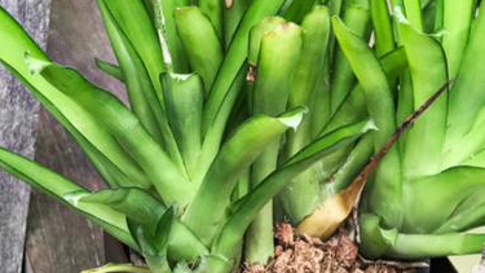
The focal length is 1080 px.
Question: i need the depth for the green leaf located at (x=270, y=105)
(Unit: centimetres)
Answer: 82.2 cm

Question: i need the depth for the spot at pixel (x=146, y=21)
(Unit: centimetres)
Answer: 86.5 cm

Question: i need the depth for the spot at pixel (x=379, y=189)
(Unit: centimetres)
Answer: 86.8 cm

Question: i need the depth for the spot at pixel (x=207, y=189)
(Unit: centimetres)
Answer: 83.1 cm

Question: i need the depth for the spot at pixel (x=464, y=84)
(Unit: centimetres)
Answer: 85.0 cm

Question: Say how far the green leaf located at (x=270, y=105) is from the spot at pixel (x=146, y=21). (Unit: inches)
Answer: 4.8 in

